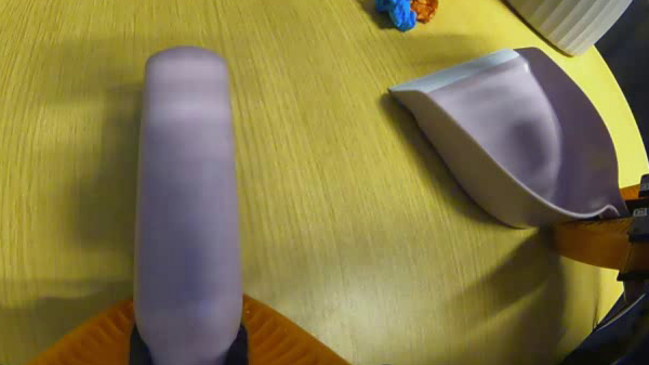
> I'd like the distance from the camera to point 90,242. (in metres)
Roughly 0.124 m.
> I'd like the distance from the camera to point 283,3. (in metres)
Roughly 0.215 m.
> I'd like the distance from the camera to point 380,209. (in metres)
Roughly 0.181 m.
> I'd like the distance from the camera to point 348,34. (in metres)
Roughly 0.222 m.
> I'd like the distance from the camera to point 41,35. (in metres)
Roughly 0.143 m.
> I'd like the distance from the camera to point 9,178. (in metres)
Roughly 0.115 m.
